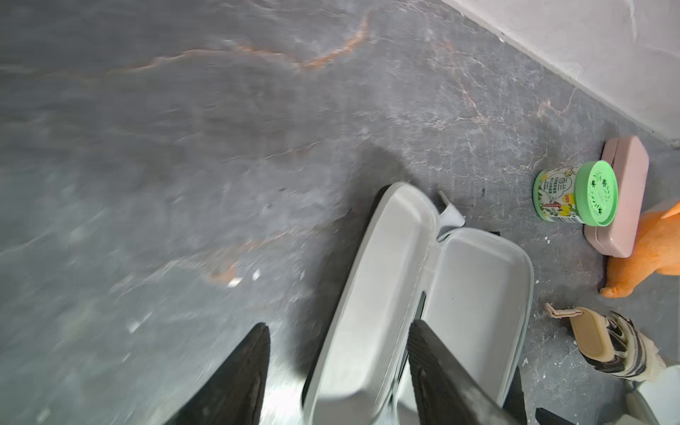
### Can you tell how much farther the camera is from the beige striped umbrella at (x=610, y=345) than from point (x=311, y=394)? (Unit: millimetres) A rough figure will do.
124

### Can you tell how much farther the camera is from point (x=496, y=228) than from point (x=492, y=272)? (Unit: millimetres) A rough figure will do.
44

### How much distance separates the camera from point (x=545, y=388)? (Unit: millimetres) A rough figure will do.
303

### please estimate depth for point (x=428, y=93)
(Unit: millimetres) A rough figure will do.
232

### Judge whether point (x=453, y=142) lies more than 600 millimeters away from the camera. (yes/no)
No

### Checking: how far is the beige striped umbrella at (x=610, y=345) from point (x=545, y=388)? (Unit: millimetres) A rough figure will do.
89

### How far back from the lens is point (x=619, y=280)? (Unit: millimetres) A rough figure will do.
353

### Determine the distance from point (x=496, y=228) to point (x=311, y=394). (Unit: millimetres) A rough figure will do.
245

